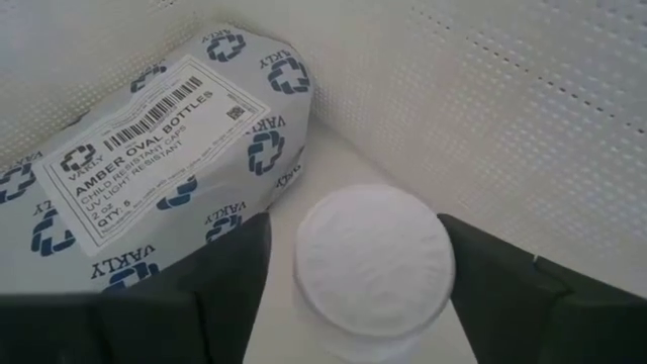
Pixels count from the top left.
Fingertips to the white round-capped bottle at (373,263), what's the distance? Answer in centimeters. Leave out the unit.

1.4

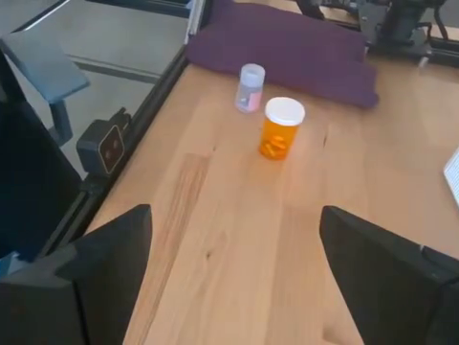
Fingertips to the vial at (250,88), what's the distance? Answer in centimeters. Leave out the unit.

33.6

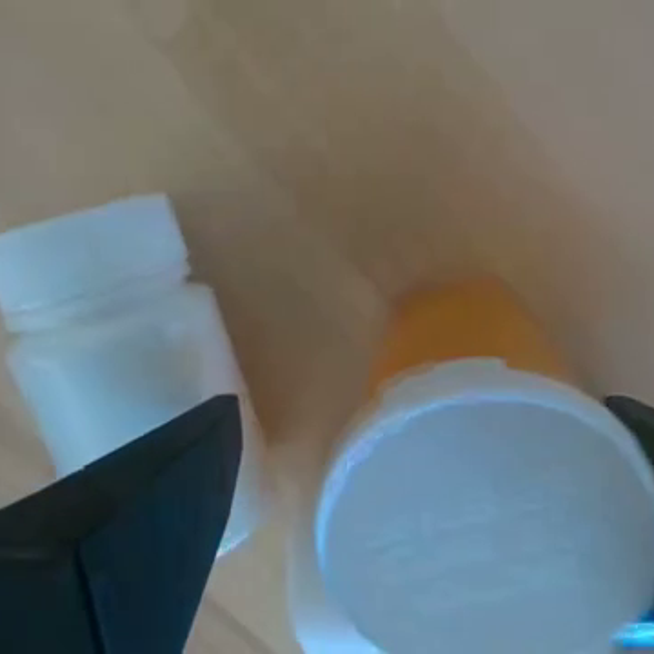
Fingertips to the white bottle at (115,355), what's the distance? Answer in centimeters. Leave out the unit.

5.9

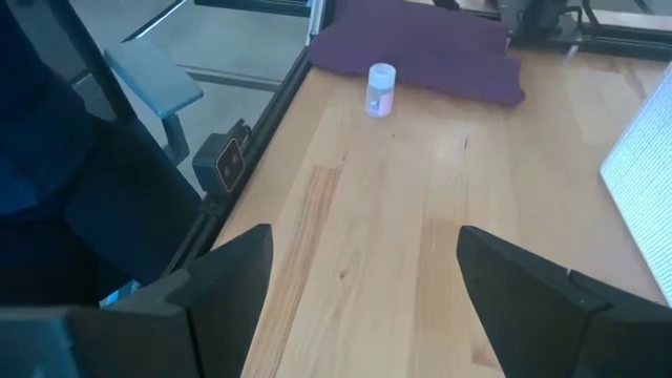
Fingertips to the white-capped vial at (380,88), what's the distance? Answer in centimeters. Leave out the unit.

33.5

